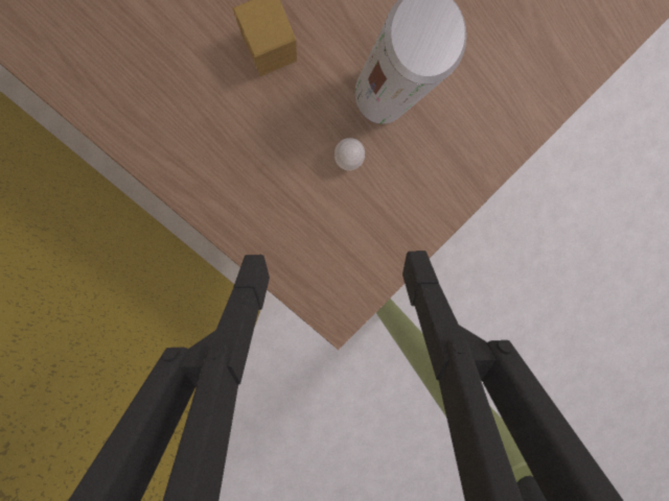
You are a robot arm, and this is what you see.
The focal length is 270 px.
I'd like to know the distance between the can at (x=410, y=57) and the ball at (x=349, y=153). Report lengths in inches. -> 4.2
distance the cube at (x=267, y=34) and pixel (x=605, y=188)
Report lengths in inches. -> 64.5
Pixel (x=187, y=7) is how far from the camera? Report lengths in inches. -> 11.3
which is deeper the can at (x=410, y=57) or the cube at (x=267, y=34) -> cube
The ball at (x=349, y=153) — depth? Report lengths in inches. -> 11.7
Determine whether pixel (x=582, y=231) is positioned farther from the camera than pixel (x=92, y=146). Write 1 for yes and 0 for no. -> 1
